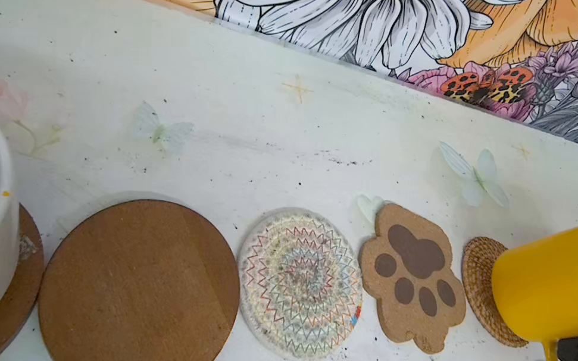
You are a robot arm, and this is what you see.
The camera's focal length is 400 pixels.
- Tell me the distance between the surface at (249, 278) and the surface at (539, 2). Measure in centimeters.
- Straight line: 43.4 cm.
- At what distance from the camera does the surface at (249, 278) appear, in centimeters?
- 29.1 cm, roughly.
- How far away from the viewer does the surface at (549, 55) sit, in centimeters?
- Looks like 50.5 cm.
- Is the gap between the camera and the surface at (224, 197) smaller than 66 cm?
- Yes
- Depth difference? the surface at (539, 2) vs. the surface at (35, 60). Measure in centimeters.
- 11.8 cm more distance.
- Tell me how far into the scene the surface at (469, 281) sits, measured from the camera. Measure in centimeters.
- Maybe 38.3 cm.
